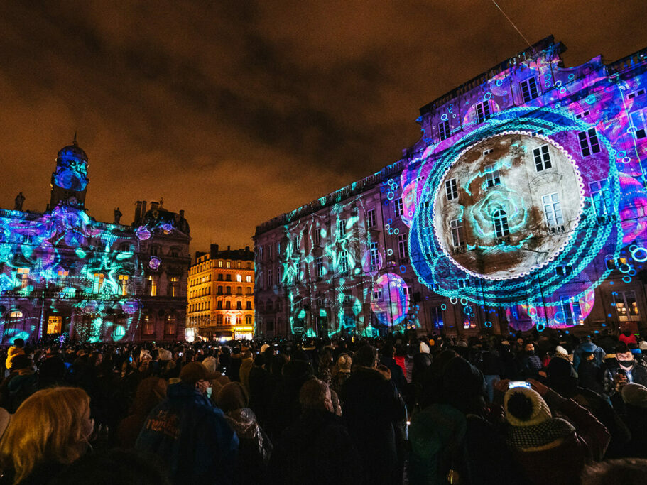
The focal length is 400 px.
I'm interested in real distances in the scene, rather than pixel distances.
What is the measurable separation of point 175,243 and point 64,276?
494 inches

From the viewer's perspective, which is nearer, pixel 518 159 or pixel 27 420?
pixel 27 420

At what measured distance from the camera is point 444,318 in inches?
1169

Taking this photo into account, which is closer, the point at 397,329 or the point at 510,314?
the point at 510,314

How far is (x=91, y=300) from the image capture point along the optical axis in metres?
41.3

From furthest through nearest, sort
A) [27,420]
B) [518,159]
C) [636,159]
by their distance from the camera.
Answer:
1. [518,159]
2. [636,159]
3. [27,420]

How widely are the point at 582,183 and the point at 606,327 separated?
8044mm

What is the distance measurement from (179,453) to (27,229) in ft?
160

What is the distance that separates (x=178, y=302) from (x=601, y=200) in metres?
40.8

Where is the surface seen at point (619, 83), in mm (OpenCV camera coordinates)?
(16277, -8831, 23850)

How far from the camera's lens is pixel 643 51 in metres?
23.2

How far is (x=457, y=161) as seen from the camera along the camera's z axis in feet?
100

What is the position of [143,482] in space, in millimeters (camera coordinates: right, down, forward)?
(-613, 813, 1301)

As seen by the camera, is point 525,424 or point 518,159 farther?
point 518,159

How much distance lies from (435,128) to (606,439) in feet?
104

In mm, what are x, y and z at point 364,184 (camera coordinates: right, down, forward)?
(3781, -5568, 38700)

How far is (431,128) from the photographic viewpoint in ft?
109

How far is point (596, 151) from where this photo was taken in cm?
2430

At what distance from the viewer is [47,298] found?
129ft

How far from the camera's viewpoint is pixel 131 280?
4422 centimetres

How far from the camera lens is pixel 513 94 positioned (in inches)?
1117

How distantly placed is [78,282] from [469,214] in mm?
39451

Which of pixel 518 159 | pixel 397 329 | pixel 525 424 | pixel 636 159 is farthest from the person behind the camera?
pixel 397 329
